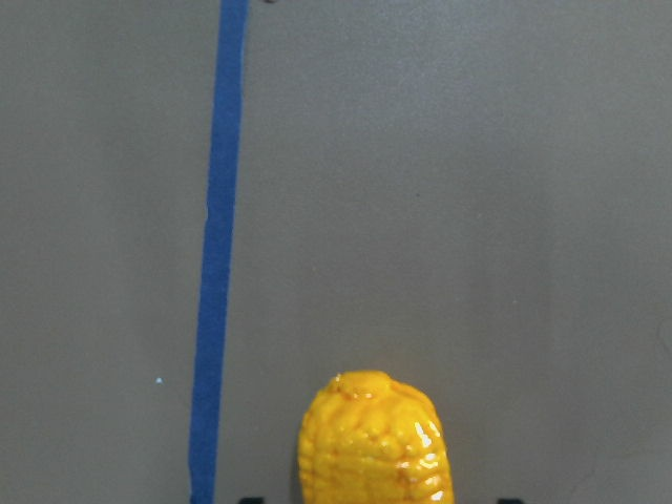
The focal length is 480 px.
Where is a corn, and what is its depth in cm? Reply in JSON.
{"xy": [372, 446], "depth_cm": 13.7}
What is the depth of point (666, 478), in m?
0.172
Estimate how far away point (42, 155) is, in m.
0.170
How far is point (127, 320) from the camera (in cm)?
17.2
